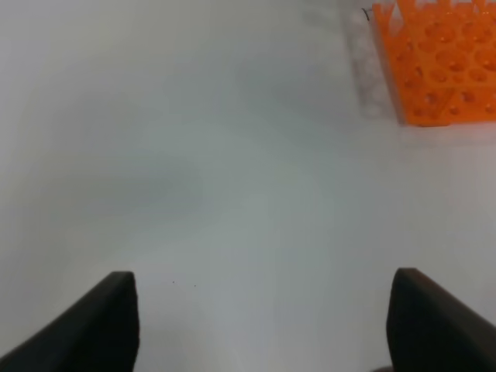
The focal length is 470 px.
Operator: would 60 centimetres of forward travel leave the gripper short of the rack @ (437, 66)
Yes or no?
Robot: no
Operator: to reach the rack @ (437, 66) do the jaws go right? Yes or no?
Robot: yes
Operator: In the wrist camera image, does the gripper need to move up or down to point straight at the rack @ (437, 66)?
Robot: up
